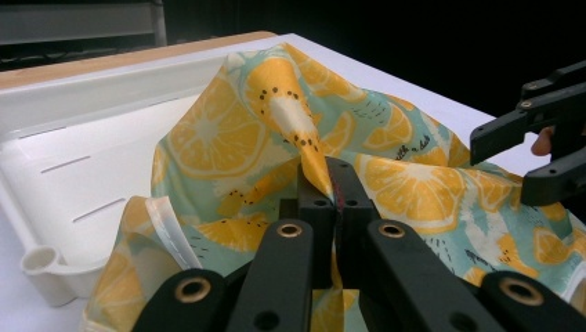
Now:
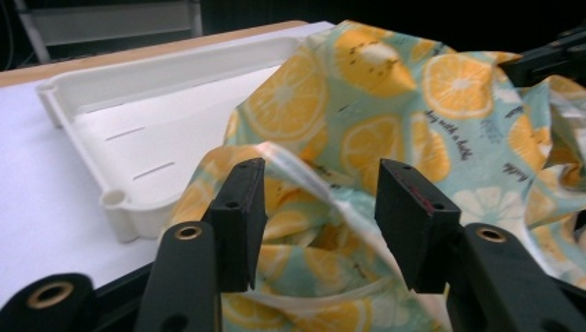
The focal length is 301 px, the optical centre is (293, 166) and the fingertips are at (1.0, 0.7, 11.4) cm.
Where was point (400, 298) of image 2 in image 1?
out of view
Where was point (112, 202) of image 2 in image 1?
[38, 264]
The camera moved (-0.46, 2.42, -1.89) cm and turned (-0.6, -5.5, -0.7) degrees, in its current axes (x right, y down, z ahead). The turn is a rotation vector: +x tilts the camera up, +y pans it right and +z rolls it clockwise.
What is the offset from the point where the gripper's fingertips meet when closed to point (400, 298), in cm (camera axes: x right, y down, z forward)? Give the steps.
In image 1: out of view, so can't triangulate
Estimated depth ~ 12.9 cm
Right of the camera = (x - centre x) * depth / focal length = (400 - 293) * 12.9 / 301 = 4.6 cm
Down from the camera = (y - centre y) * depth / focal length = (298 - 166) * 12.9 / 301 = 5.7 cm
Offset = (right, down, depth) - fingertips = (4.6, 5.7, 12.9) - (1.0, 0.7, 11.4) = (3.6, 5.0, 1.5) cm
Between the fingers? no
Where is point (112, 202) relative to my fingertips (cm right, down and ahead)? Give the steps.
In image 1: (38, 264)
Lens distortion: small
With the camera's turn undone = (38, 264) rotated by (0.6, 5.5, 0.7) degrees = (84, 251)
Disparity in y = 251 - 202 = 49 px
Pixels from centre = 251 - 166 = 85 px
Depth = (focal length * move down - pixels from centre * move ahead) / disparity = (301 * 2.42 - 85 * (-1.89)) / 49 = (728.42 - (-160.65)) / 49 = 889.07 / 49 = 18.1 cm
Right of the camera = (x - centre x) * depth / focal length = (112 - 293) * 18.1 / 301 = -10.9 cm
Down from the camera = (y - centre y) * depth / focal length = (202 - 166) * 18.1 / 301 = 2.2 cm
Offset = (right, down, depth) - fingertips = (-10.9, 2.2, 18.1) - (1.0, 0.7, 11.4) = (-11.9, 1.5, 6.7) cm
Between the fingers? no
